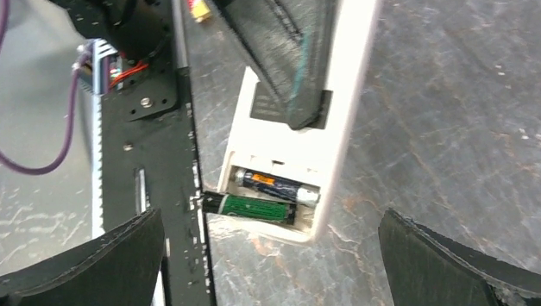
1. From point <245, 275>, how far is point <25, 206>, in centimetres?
28.7 cm.
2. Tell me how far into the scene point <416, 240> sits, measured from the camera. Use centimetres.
10.8 cm.
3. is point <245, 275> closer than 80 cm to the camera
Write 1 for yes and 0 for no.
1
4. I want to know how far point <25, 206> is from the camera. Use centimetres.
43.3 cm.
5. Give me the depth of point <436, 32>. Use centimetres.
35.4 cm.
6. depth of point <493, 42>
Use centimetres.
33.3 cm.
